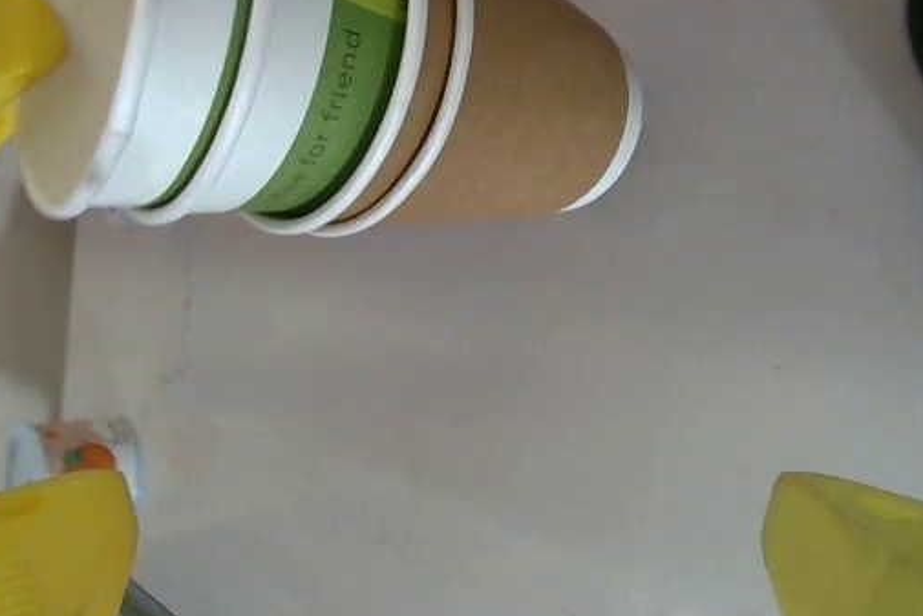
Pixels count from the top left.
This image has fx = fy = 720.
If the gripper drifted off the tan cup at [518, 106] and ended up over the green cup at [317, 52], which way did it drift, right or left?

left

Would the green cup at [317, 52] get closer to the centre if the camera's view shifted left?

yes

